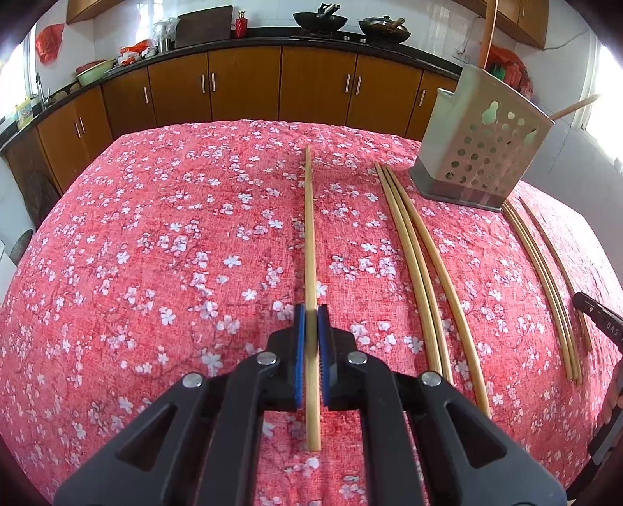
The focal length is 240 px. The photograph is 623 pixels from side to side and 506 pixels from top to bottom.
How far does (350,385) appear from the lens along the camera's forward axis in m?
0.064

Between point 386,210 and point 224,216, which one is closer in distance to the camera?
point 224,216

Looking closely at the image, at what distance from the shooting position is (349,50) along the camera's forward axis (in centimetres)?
86.3

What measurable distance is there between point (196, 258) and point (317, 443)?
13.2cm

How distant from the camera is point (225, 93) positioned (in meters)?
1.009

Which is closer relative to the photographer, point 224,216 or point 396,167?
point 224,216

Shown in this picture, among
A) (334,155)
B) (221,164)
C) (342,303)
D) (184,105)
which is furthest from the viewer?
(184,105)

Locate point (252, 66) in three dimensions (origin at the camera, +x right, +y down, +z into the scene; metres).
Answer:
(-0.296, -0.951, 0.909)

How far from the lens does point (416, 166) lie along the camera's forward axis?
9.26 inches

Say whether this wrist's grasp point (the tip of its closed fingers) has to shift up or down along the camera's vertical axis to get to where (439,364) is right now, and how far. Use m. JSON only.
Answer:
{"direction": "down", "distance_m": 0.028}

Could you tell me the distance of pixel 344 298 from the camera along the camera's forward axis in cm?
14.2

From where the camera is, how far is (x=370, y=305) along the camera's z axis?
0.460 ft

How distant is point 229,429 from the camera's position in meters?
0.042

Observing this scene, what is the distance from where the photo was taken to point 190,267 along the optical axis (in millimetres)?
143

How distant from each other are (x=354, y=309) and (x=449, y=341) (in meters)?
0.068

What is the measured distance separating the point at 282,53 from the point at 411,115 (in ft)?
2.648

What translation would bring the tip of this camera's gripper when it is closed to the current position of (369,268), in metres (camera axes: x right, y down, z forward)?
(0.040, -0.025, 0.027)

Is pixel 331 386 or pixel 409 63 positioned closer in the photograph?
pixel 331 386

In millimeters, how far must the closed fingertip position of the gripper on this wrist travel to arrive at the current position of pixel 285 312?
14

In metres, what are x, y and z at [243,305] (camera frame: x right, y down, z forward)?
(-0.038, 0.030, 0.132)

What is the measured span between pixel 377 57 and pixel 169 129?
116.8cm

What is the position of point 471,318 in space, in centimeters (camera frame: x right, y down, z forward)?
(11.5, 4.6, 13.8)

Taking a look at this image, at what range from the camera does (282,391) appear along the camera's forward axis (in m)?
0.062

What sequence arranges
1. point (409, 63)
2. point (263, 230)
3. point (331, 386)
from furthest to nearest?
point (409, 63) > point (263, 230) > point (331, 386)

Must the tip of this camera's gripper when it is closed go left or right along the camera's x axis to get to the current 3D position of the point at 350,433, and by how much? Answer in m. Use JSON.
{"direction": "right", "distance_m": 0.020}

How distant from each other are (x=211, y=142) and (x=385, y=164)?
21.0 cm

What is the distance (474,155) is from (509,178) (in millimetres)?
70
